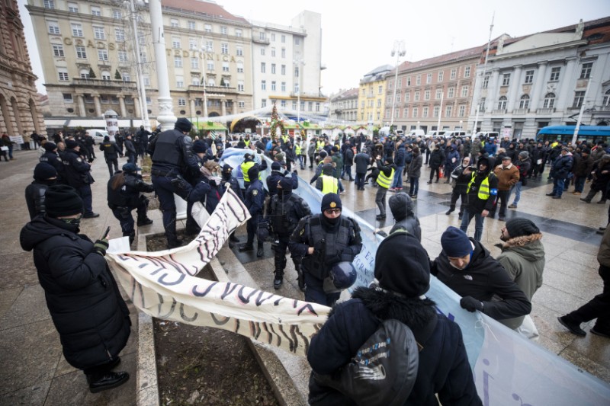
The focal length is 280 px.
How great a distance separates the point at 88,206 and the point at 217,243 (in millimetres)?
5393

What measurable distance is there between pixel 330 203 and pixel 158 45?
5.46 meters

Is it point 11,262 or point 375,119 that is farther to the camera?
point 375,119

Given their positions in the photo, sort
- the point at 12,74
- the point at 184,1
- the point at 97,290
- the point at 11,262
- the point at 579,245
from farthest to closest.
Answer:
1. the point at 184,1
2. the point at 12,74
3. the point at 579,245
4. the point at 11,262
5. the point at 97,290

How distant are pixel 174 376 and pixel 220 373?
0.45 m

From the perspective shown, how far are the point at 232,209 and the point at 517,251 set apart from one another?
3949 millimetres

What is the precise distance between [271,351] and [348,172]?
11987 millimetres

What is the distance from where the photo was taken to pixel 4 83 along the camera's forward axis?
2106 cm

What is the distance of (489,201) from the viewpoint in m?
6.11

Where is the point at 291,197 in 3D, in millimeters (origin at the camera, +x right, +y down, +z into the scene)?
(-214, -86, 4531)

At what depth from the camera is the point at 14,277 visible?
4.56 metres

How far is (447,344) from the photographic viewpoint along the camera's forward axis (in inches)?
53.3

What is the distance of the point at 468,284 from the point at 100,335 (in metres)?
3.37

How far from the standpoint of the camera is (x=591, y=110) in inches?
1344

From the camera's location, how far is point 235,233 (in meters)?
6.87

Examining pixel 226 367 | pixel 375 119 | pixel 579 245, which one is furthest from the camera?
pixel 375 119

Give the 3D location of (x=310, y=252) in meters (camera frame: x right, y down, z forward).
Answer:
(0.06, 0.56, 3.21)

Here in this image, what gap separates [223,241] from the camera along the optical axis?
177 inches

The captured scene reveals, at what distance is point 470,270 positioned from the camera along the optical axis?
259cm

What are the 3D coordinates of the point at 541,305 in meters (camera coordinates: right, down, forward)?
(3.60, 1.55, 4.29)

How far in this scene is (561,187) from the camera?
10.4 m

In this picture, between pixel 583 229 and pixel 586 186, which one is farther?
pixel 586 186
